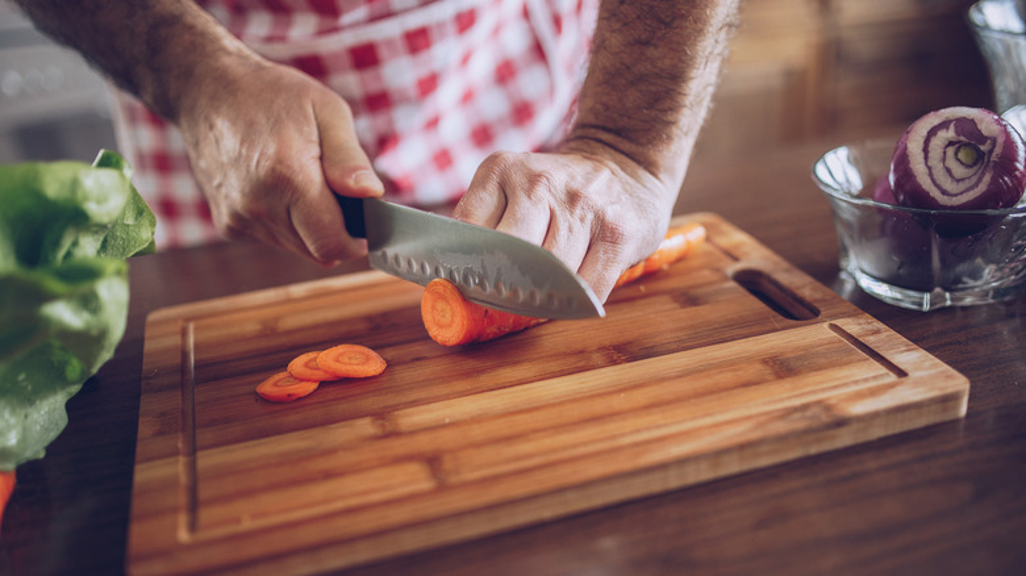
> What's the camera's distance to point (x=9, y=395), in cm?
Point (x=9, y=395) sits about 51.6 centimetres away.
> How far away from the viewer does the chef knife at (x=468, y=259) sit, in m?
It's about 0.617 metres away.
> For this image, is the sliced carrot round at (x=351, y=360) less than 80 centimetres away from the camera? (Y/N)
Y
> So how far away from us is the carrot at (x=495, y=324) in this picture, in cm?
It's 62.9 centimetres away.
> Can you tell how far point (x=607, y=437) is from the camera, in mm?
It's roughly 541 millimetres from the lens.
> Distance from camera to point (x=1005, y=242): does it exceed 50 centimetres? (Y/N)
Y
